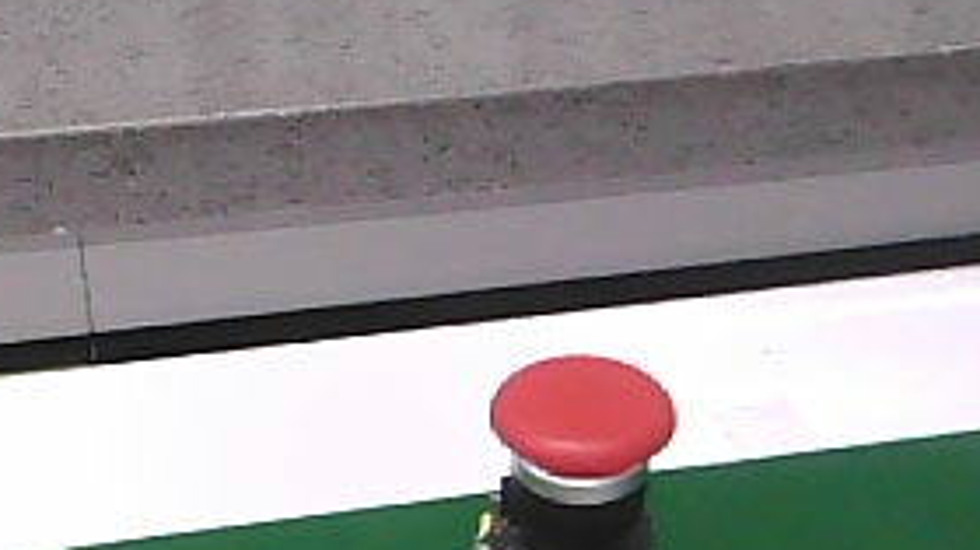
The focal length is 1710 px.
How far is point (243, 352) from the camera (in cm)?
63.9
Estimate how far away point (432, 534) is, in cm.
43.9
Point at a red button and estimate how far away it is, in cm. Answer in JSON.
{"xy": [575, 415], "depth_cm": 35.3}
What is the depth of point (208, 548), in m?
0.439
